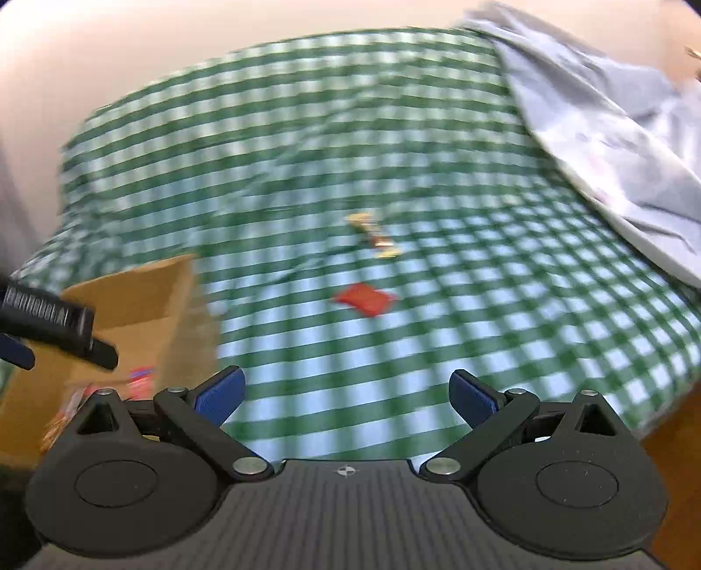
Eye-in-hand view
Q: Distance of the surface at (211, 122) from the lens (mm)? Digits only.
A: 596
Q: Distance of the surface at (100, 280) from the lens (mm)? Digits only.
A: 416
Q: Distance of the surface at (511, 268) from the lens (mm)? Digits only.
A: 502
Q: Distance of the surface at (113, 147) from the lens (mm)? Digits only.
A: 567
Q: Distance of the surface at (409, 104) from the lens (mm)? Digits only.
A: 615
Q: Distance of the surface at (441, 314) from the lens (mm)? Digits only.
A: 447
